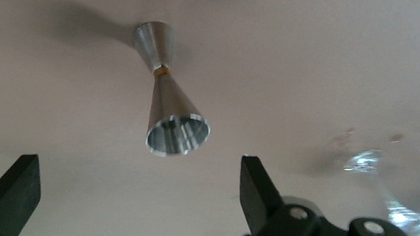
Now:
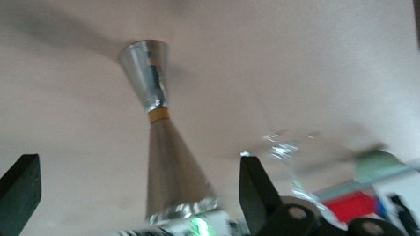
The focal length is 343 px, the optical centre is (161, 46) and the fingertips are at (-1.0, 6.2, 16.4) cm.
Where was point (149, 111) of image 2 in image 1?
[153, 72]
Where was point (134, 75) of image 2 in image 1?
[143, 49]
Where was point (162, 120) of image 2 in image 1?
[163, 75]
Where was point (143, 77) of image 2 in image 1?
[148, 47]
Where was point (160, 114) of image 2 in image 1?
[161, 70]
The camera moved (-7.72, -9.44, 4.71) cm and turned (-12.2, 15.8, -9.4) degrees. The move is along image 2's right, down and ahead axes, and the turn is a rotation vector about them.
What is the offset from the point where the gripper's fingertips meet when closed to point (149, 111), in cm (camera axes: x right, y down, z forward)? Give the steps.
Match in image 1: (153, 72)
Lens distortion: small
With the camera's turn undone = (153, 72) rotated by (12.2, -15.8, 9.4) degrees = (57, -12)
Disparity in y = -12 − 111 = -123 px
Pixels from centre = -12 − 46 = -58 px
Depth = (focal length × move down − pixels from centre × move ahead) / disparity = (343 × (-9.44) − (-58) × 4.71) / (-123) = (-3237.92 − (-273.18)) / (-123) = -2964.74 / (-123) = 24.1 cm
Right of the camera = (x − centre x) × depth / focal length = (149 − 161) × 24.1 / 343 = -0.8 cm
Down from the camera = (y − centre y) × depth / focal length = (111 − 46) × 24.1 / 343 = 4.6 cm
Offset = (right, down, depth) − fingertips = (-0.8, 4.6, 24.1) − (-1.0, 6.2, 16.4) = (0.2, -1.6, 7.7) cm
If I closed now, would that point be between the fingertips? no
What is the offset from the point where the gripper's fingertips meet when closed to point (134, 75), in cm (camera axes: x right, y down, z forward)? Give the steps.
Match in image 1: (143, 49)
Lens distortion: small
With the camera's turn undone = (143, 49) rotated by (12.2, -15.8, 9.4) degrees = (49, -39)
Disparity in y = -39 − 75 = -114 px
Pixels from centre = -39 − 46 = -85 px
Depth = (focal length × move down − pixels from centre × move ahead) / disparity = (343 × (-9.44) − (-85) × 4.71) / (-114) = (-3237.92 − (-400.35)) / (-114) = -2837.57 / (-114) = 24.9 cm
Right of the camera = (x − centre x) × depth / focal length = (134 − 161) × 24.9 / 343 = -2.0 cm
Down from the camera = (y − centre y) × depth / focal length = (75 − 46) × 24.9 / 343 = 2.1 cm
Offset = (right, down, depth) − fingertips = (-2.0, 2.1, 24.9) − (-1.0, 6.2, 16.4) = (-1.0, -4.1, 8.5) cm
If I closed now, would that point be between the fingertips? no
